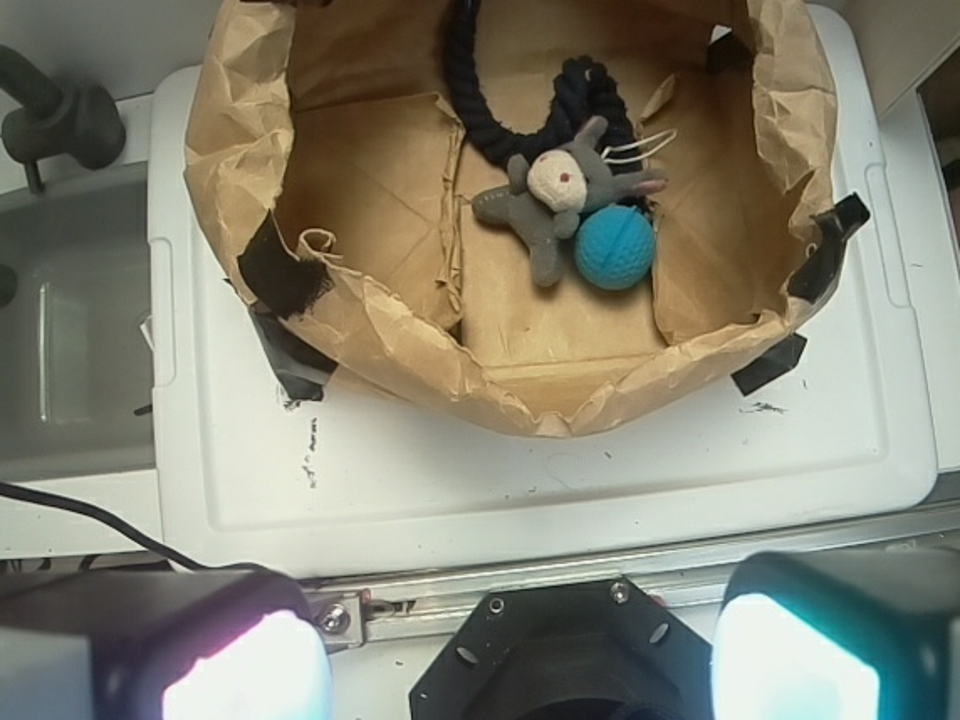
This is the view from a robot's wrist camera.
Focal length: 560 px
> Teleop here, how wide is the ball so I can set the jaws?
3.8 cm
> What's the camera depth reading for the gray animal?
25.7 cm
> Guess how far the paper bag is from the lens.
29.6 cm
